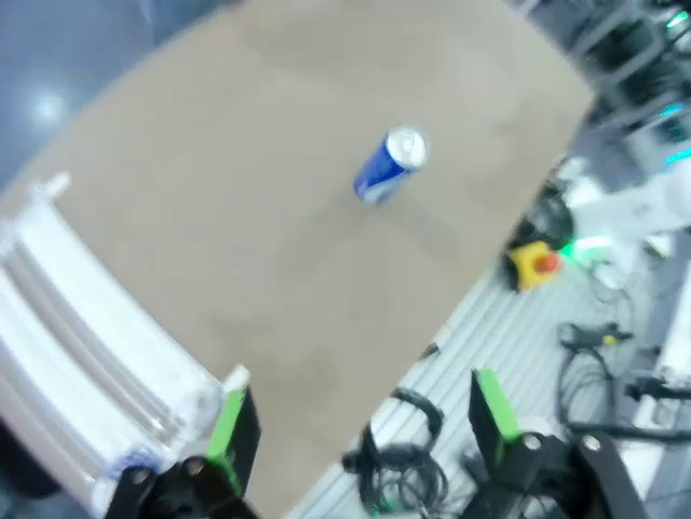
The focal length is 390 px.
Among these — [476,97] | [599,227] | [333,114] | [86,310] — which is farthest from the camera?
[599,227]

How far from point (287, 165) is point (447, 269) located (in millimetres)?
264

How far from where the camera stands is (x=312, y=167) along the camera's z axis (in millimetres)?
512

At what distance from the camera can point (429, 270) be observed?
0.54m

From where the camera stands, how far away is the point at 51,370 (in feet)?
1.24

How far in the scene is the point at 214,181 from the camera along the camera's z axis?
0.47 metres

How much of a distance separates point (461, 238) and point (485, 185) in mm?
105

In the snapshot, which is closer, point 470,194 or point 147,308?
point 147,308

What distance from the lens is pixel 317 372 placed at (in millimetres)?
475

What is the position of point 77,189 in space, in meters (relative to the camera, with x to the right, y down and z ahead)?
(-0.370, -0.121, 0.422)

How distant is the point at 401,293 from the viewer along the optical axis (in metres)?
0.52

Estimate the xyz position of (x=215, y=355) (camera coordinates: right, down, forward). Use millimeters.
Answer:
(-166, 90, 444)

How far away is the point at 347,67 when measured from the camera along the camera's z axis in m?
0.55

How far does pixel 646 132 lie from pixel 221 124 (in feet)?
9.60

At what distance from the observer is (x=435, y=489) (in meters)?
0.59

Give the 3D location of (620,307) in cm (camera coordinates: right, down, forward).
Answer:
(65.6, 6.7, 80.5)

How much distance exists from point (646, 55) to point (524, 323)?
209.9 centimetres

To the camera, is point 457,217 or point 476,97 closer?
point 457,217

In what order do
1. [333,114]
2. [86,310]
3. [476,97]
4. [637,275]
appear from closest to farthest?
[86,310] → [333,114] → [476,97] → [637,275]

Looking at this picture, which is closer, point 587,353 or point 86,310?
point 86,310

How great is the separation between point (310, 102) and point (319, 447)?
18.60 inches

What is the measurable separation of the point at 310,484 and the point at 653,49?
2.57m

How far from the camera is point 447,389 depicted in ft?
2.18
